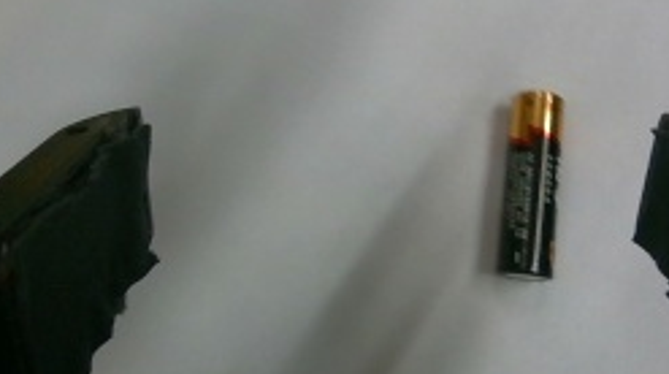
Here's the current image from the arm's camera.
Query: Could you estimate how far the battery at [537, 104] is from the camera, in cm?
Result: Roughly 15.6cm.
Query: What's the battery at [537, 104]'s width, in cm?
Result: I'd put it at 1.4cm.
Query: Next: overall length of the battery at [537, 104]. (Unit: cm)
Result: Around 4.9cm, longest side.
